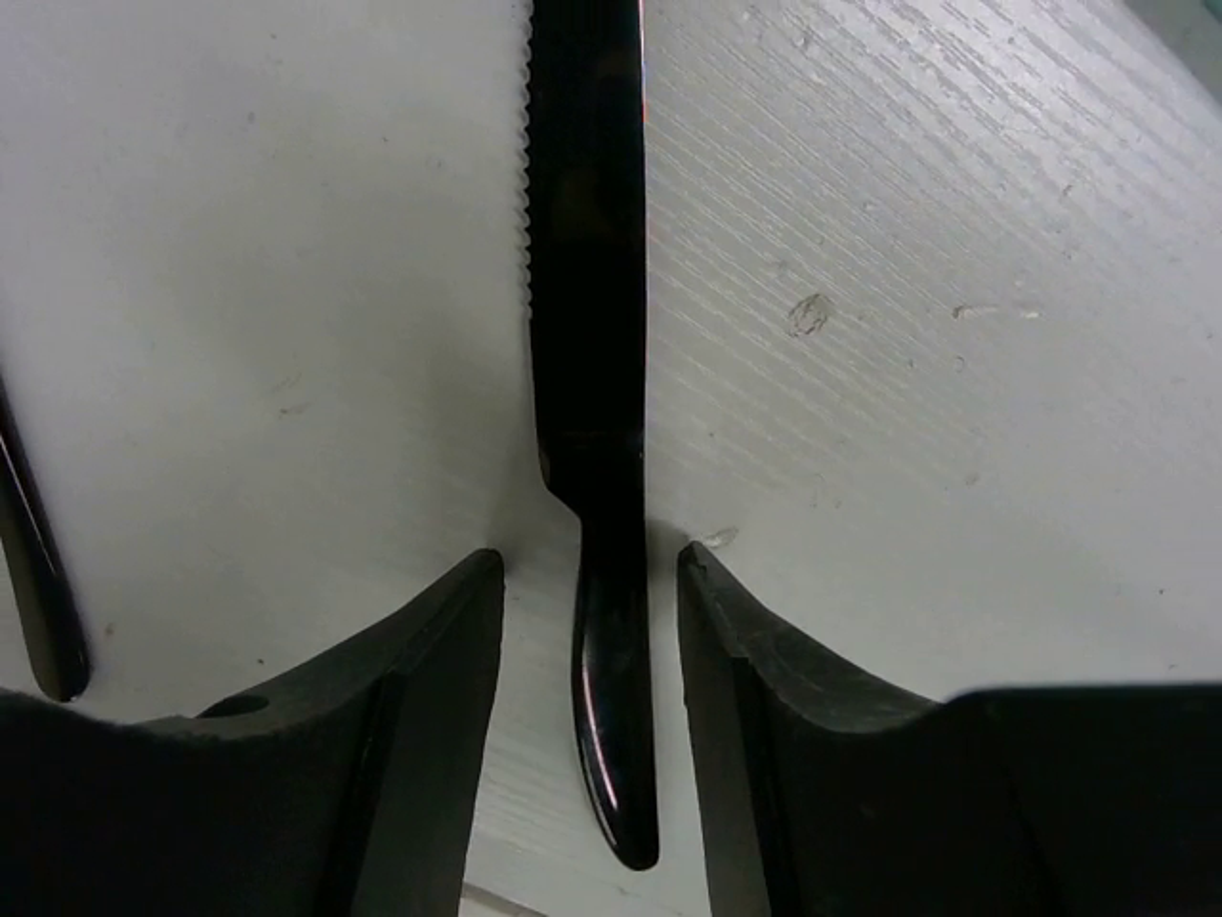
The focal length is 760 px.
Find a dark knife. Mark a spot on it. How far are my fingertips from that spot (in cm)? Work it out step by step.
Where the fingertips would meet: pixel (588, 561), depth ~ 14.9 cm
Dark knife: pixel (589, 287), depth ~ 12.7 cm
Forward = object depth - fingertip depth = 12.7 - 14.9 = -2.2 cm
Right of the fingertips ~ 0.1 cm
Down from the fingertips ~ -4.9 cm
Total distance = sqrt(forward**2 + right**2 + down**2) = sqrt((-2.2)**2 + 0.1**2 + (-4.9)**2) = 5.4 cm
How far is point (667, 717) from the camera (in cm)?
16.8
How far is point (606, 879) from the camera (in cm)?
19.1
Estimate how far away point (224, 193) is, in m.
0.123
